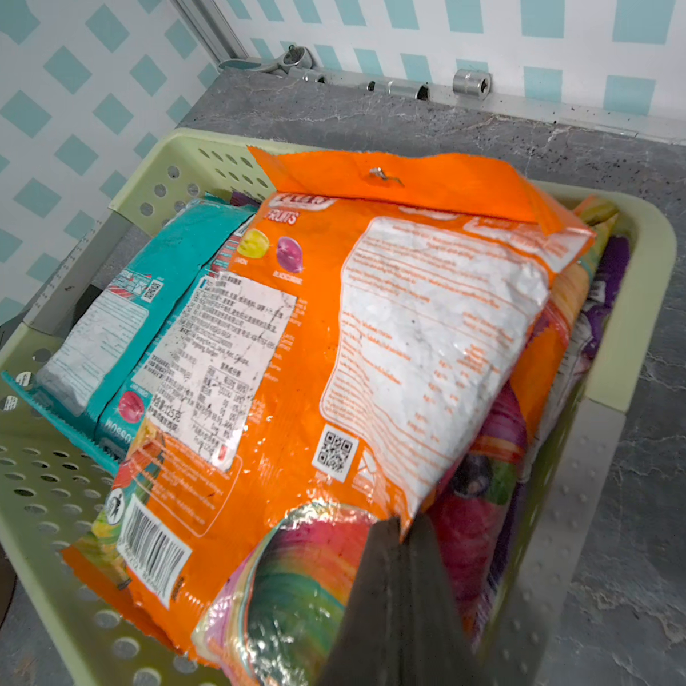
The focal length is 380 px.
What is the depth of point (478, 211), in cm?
11.1
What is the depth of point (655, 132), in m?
0.245
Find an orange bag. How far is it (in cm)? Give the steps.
Position in the image: (367, 315)
Edges: (158, 635), (446, 155)
Size in pixels = √((446 − 158)² + (635 − 155)²) = 560 px
Physical size ≈ 16.8 cm
Depth = focal length × physical size / size in pixels = 380 × 16.8 / 560 = 11.4 cm
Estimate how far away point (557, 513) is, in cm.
9.9
